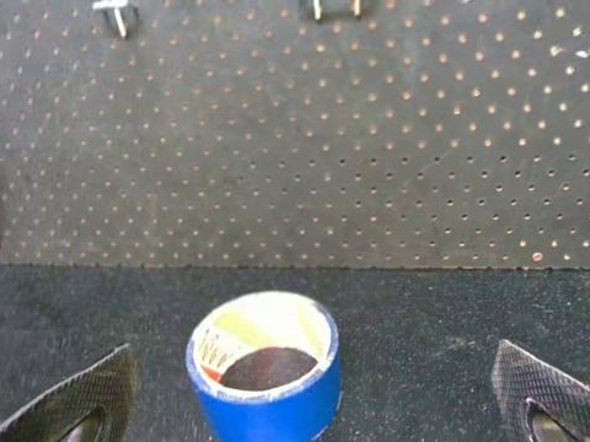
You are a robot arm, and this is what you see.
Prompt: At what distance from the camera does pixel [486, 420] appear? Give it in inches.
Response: 9.2 inches.

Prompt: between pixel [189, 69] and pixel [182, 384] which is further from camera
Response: Pixel [189, 69] is further.

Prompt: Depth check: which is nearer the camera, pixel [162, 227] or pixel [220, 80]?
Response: Pixel [220, 80] is in front.

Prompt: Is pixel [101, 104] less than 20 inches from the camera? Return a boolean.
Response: true

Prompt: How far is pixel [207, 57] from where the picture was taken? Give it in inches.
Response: Estimated at 12.6 inches.

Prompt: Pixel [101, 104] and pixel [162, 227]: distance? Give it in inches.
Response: The distance is about 4.7 inches.

